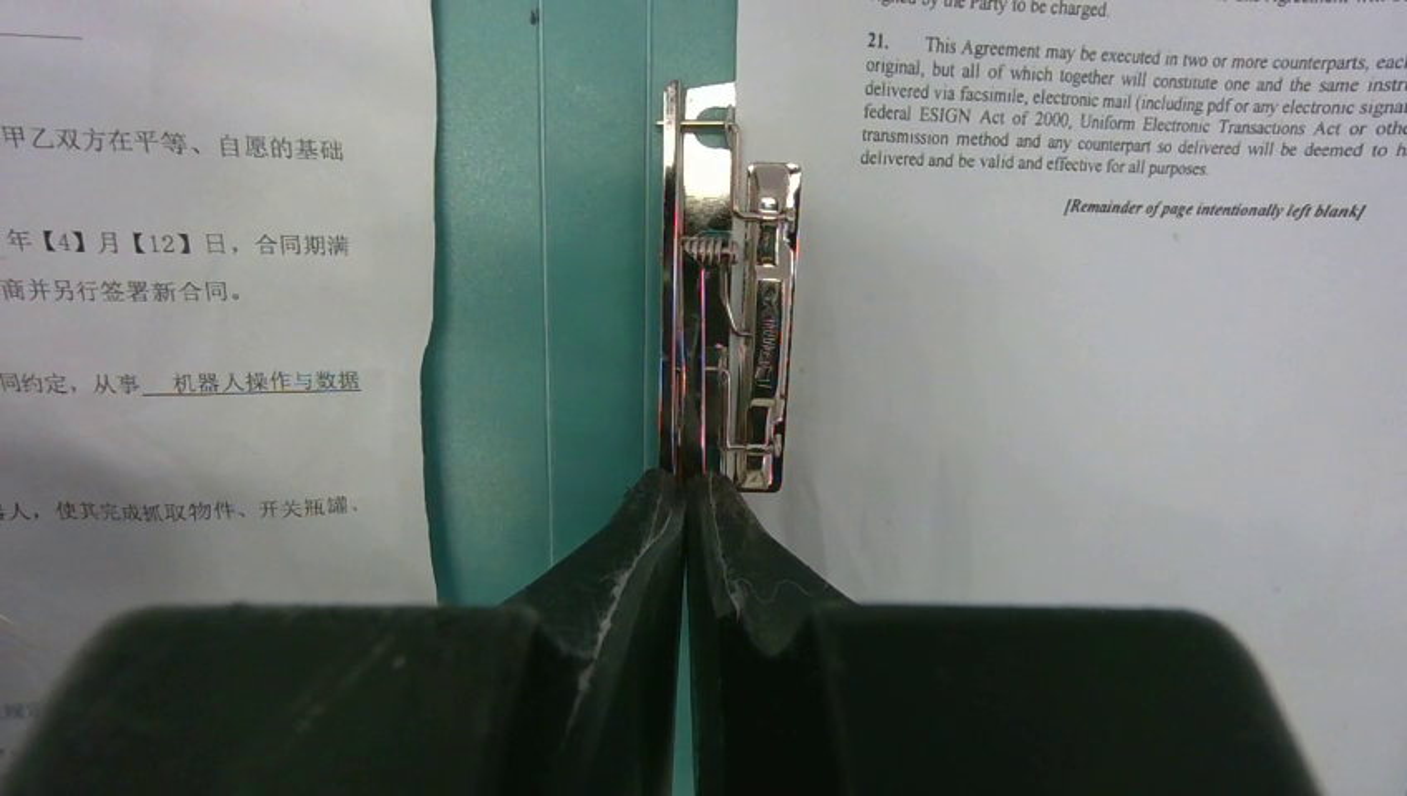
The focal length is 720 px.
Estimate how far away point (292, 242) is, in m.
0.138
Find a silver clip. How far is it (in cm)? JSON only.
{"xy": [730, 249], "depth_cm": 14.4}
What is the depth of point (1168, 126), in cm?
15.9
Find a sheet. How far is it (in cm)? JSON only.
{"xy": [1097, 430], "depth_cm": 17.3}
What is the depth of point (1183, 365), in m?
0.172
